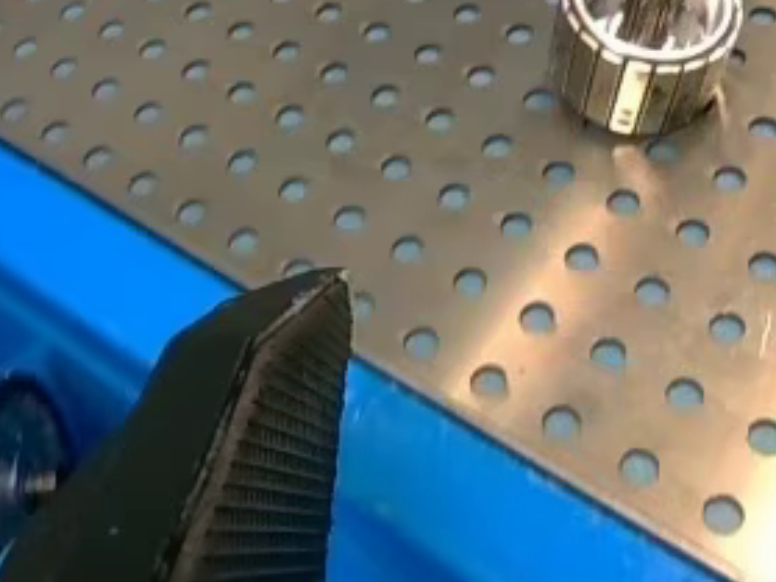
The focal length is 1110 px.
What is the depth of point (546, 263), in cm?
25.6
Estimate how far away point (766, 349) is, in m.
0.23
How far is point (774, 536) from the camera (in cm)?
20.5
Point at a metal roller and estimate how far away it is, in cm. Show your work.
Pixel: (652, 9)
Endpoints: (559, 5), (725, 63)
Size in pixels = sqrt((725 - 559)^2 + (63 - 5)^2) = 176 px
Real size: about 4.2 cm
Distance = focal length * real size / size in pixels = 1110 * 4.2 / 176 = 26.5 cm
